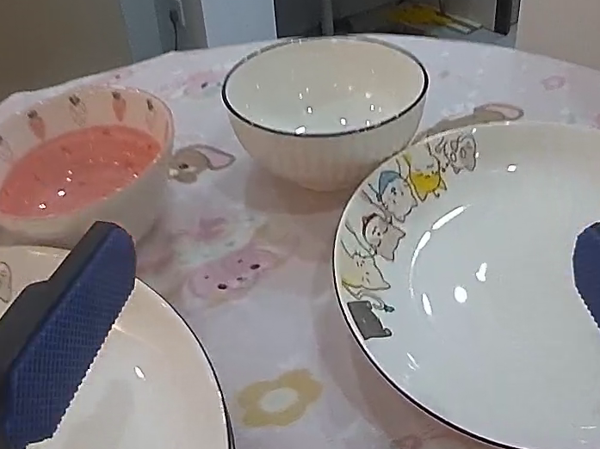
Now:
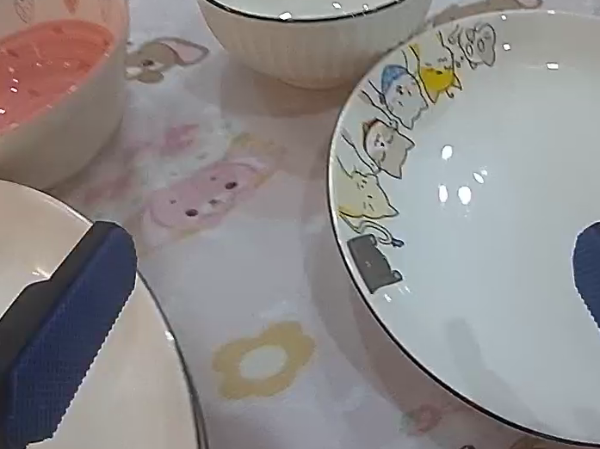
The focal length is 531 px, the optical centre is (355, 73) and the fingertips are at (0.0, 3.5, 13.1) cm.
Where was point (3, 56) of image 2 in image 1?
[58, 151]
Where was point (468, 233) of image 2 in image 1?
[449, 302]
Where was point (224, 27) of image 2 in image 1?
[249, 138]
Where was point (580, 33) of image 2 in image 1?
[549, 139]
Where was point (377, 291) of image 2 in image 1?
[371, 340]
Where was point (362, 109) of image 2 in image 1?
[362, 206]
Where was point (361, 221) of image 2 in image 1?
[359, 290]
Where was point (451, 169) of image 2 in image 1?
[435, 250]
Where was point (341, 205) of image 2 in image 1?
[343, 277]
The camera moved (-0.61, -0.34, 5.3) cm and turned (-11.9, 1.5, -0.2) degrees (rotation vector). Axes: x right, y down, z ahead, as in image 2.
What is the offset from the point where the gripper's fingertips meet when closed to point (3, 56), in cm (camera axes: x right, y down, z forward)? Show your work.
Same point in image 1: (58, 151)
Lens distortion: too large to triangulate
Depth by eye ≈ 23.2 cm
Right of the camera ≈ -18.3 cm
Down from the camera ≈ -0.9 cm
From the fingertips = (right, down, depth) - fingertips = (-18.3, -0.9, 23.2) - (0.0, 3.5, 13.1) = (-18.3, -4.4, 10.1) cm
Is that point where the fingertips would close? no
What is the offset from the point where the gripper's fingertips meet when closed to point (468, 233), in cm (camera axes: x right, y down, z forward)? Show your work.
Same point in image 1: (449, 302)
Lens distortion: too large to triangulate
Depth by eye ≈ 19.0 cm
Right of the camera ≈ 4.2 cm
Down from the camera ≈ 6.0 cm
From the fingertips = (right, down, depth) - fingertips = (4.2, 6.0, 19.0) - (0.0, 3.5, 13.1) = (4.2, 2.5, 5.9) cm
Is that point where the fingertips would close? no
